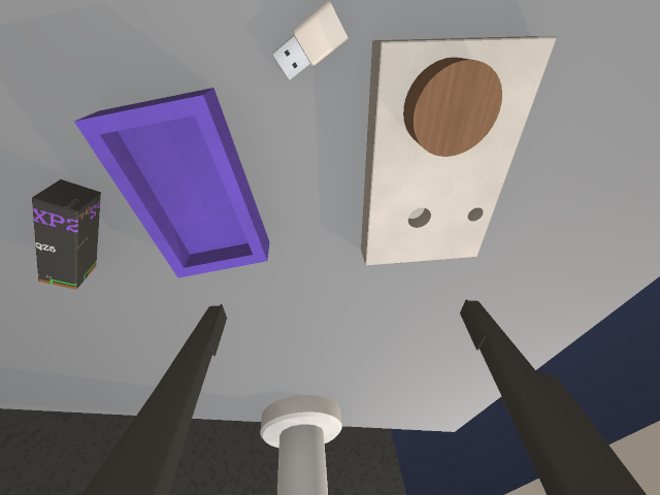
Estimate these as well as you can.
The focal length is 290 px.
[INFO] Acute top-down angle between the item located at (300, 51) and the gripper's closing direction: 33 degrees
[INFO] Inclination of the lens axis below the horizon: 53 degrees
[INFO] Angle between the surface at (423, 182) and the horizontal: 0 degrees
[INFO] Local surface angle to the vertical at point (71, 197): 0 degrees
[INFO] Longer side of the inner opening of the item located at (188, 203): 3 inches
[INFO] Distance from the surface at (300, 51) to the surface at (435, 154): 3 inches
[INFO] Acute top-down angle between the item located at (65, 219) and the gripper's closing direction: 63 degrees
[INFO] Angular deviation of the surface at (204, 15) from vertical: 90 degrees
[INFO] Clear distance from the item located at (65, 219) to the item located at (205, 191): 1 inch
